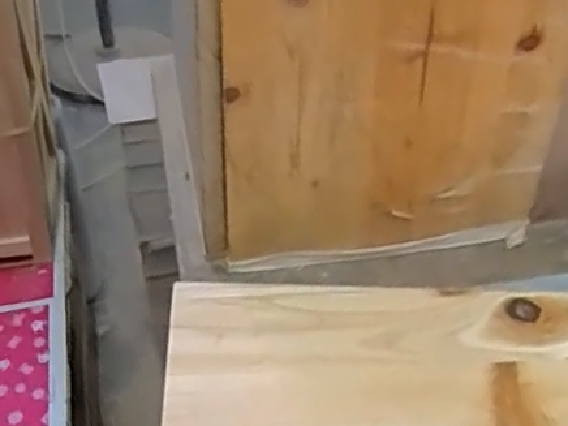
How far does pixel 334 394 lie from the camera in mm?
558

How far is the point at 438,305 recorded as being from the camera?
0.617m

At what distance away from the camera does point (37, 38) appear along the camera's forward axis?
91.9cm

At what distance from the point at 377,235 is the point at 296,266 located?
0.256 ft

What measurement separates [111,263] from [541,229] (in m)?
1.105

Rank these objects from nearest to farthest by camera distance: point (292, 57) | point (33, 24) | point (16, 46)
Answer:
point (292, 57) → point (16, 46) → point (33, 24)

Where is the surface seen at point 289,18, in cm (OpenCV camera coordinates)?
(0.4, -13.9, 51.6)

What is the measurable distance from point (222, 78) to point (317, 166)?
0.114 meters

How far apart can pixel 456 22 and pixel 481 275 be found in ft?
0.804

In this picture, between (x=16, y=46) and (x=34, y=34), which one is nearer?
(x=16, y=46)

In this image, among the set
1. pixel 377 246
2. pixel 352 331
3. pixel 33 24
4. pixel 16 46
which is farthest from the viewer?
pixel 33 24

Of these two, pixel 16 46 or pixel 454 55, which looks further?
pixel 16 46

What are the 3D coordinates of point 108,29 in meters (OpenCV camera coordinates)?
(-0.533, -0.559, 2.189)

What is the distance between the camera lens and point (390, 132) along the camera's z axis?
60.1 centimetres

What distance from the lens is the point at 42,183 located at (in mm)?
915

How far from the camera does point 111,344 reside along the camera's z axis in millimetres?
1403

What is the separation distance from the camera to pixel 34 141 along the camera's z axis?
0.866 m

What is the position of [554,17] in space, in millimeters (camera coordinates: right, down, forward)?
(208, -151, 563)

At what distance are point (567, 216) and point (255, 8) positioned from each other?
0.393 metres

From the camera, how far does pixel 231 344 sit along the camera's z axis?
58.2cm

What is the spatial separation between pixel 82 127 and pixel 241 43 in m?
1.510

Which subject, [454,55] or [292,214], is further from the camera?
[292,214]

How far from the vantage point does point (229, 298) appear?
2.016 ft
